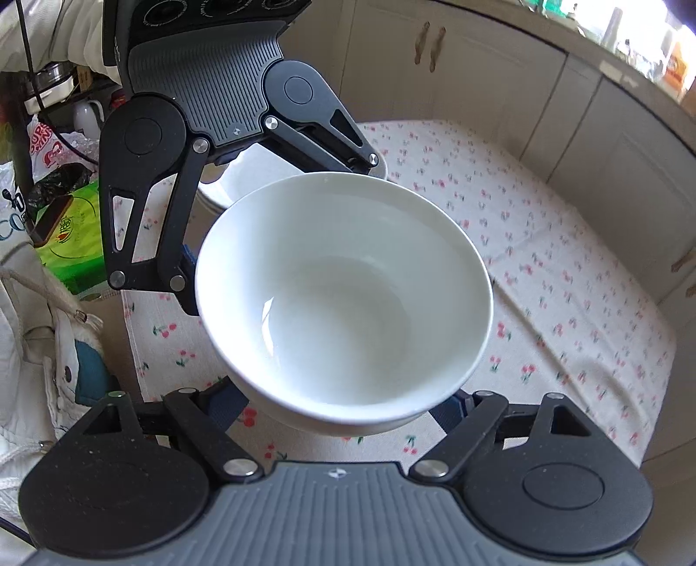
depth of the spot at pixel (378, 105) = 95.0 cm.
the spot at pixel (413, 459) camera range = 18.4 cm.
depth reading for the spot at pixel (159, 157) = 11.5 cm.
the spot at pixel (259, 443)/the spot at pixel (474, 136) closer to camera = The spot at pixel (259, 443).
